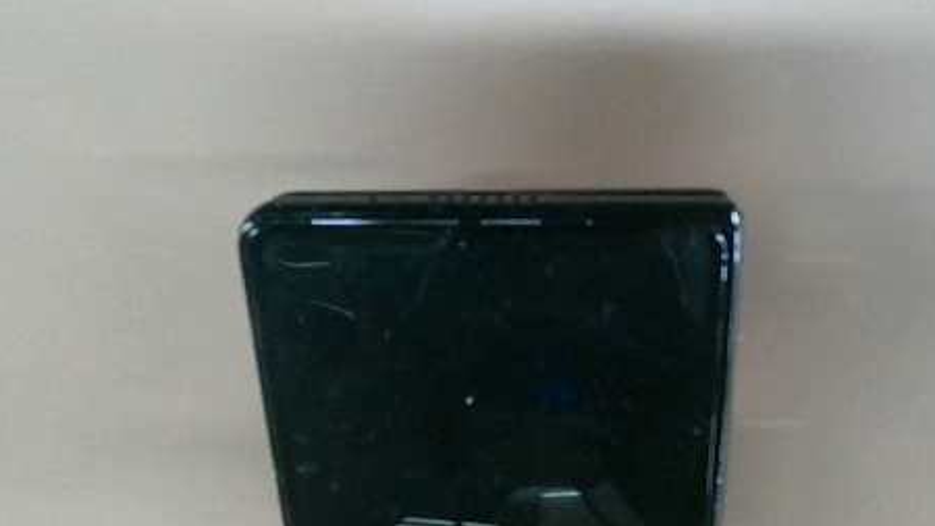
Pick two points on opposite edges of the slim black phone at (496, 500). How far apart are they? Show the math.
Actual size: about 7.2 cm
Endpoints: (281, 500), (717, 500)
Size in pixels = 717 - 281 = 436 px
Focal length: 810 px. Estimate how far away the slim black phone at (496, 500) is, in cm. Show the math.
Distance = focal length * actual size / size in pixels = 810 * 7.2 / 436 = 13.4 cm
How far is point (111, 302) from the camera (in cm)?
20.2
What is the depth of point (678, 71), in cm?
17.2
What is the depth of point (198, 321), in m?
0.202
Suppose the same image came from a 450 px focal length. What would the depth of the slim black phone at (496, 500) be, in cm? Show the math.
Distance = focal length * actual size / size in pixels = 450 * 7.2 / 436 = 7.4 cm
